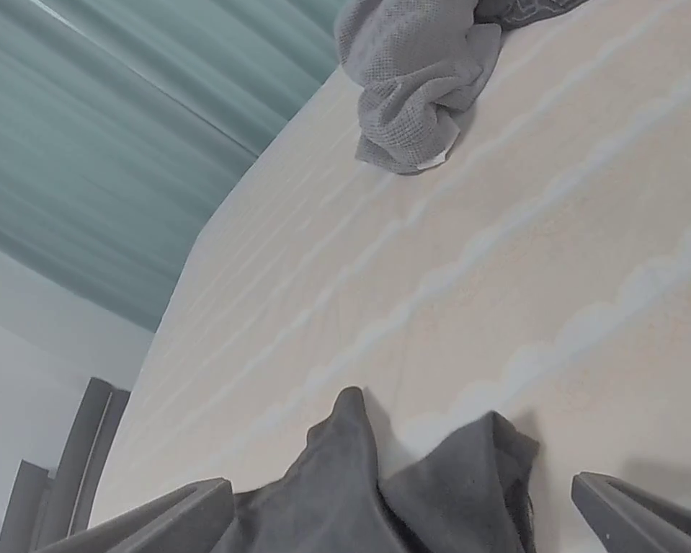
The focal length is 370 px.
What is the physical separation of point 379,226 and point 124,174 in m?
1.889

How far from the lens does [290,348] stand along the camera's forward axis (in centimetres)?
31.0

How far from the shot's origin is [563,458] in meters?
0.106

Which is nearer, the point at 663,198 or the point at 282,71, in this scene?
the point at 663,198

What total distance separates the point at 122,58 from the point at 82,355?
1.766 metres

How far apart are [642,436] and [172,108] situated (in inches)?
72.28

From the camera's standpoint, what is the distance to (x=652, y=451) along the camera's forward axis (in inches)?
3.29

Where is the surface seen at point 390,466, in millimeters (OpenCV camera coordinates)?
(20, 90, 163)

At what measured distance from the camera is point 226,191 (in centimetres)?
178.4

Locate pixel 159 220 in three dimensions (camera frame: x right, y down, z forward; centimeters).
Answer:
(-100.2, -30.1, 192.4)

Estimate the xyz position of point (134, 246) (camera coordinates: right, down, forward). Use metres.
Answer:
(-1.227, -0.179, 2.047)

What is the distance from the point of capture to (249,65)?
138.4cm

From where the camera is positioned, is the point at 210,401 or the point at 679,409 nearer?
the point at 679,409

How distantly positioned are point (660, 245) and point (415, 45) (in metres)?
0.243

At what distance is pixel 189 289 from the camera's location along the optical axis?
3.080 ft

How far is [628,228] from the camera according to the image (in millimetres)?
127

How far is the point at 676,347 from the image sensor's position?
92 millimetres

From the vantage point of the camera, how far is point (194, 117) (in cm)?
153.9

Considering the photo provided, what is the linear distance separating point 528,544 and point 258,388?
26.2 centimetres

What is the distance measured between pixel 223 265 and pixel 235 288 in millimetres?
198

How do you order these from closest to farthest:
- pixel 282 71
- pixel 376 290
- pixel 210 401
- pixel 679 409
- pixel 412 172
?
1. pixel 679 409
2. pixel 376 290
3. pixel 412 172
4. pixel 210 401
5. pixel 282 71

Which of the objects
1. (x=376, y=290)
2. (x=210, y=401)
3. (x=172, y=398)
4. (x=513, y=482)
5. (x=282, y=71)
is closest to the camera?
(x=513, y=482)

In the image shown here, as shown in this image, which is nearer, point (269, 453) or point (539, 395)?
point (539, 395)
